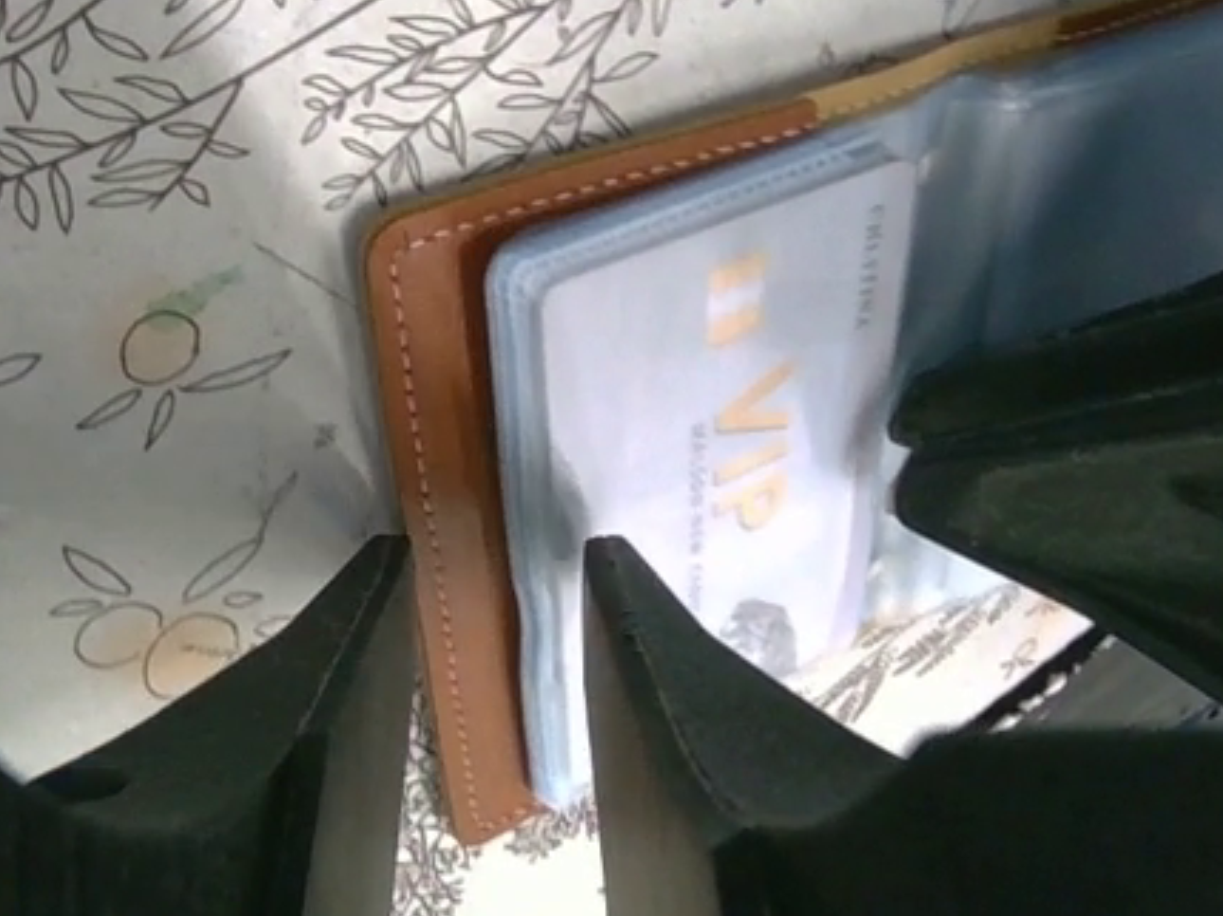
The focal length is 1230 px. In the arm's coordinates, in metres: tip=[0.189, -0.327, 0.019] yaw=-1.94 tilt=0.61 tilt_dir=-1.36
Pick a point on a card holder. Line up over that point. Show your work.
Card holder: at (436, 243)
Going straight down, the gripper lands at: (494, 535)
Offset right in the image ~ -0.004 m
Offset up in the image ~ 0.039 m
Image right, in the arm's axes = (cos(yaw), sin(yaw)) = (cos(-1.94), sin(-1.94)) = (-0.361, -0.933)
Image up, in the arm's axes = (-sin(yaw), cos(yaw)) = (0.933, -0.361)
Move = offset right * image right + offset up * image up = -0.004 * (-0.361, -0.933) + 0.039 * (0.933, -0.361) = (0.038, -0.010) m
New position = tip + move = (0.189, -0.327) + (0.038, -0.010) = (0.227, -0.337) m
Length of the move = sqrt(0.038**2 + (-0.010)**2) = 0.039 m
Already lined up (within 0.02 m)? 0.039 >= 0.02, so no
